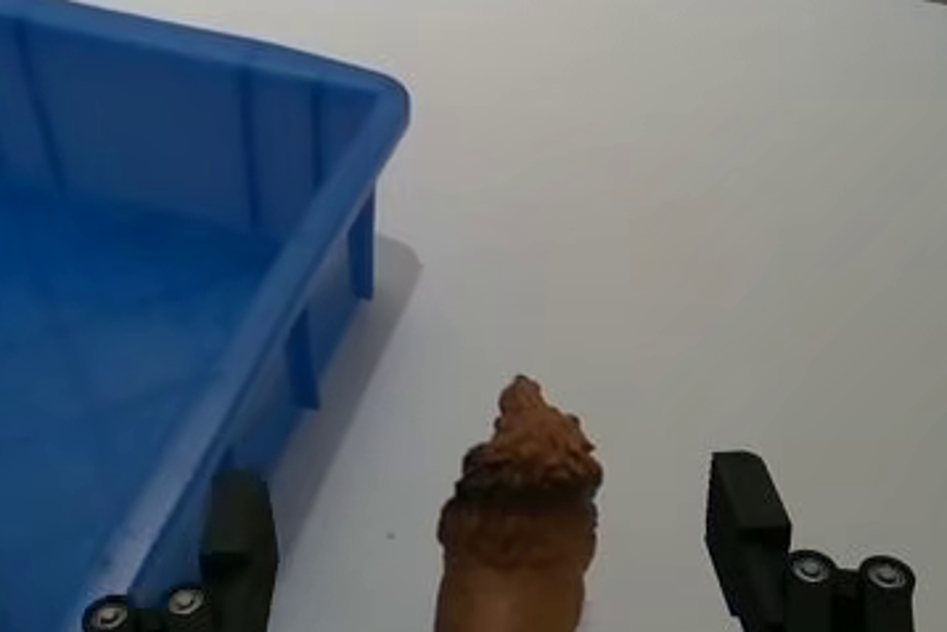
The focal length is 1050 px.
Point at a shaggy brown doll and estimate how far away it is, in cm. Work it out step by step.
Position in the image: (522, 532)
Edge pixels: (436, 538), (594, 552)
Size in pixels = sqrt((594 - 436)^2 + (552 - 538)^2) = 159 px
Actual size: about 3.4 cm
Depth = focal length * actual size / size in pixels = 1050 * 3.4 / 159 = 22.5 cm
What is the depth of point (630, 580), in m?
0.28
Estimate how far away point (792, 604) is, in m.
0.15
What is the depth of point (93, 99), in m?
0.33
